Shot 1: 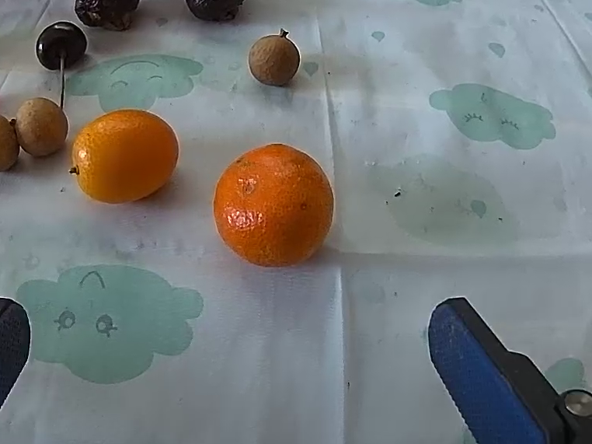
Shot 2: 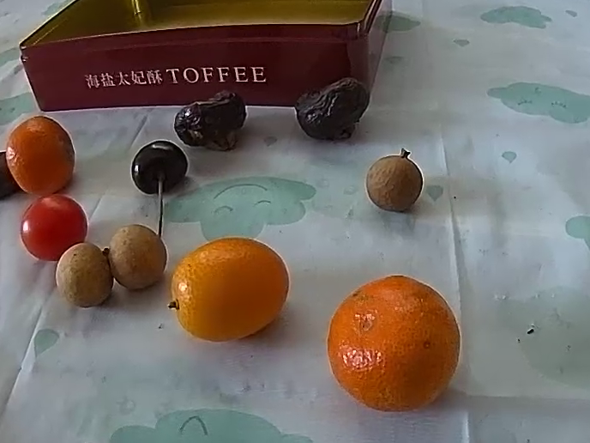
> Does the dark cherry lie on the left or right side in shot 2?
left
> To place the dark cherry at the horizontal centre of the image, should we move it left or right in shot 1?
right
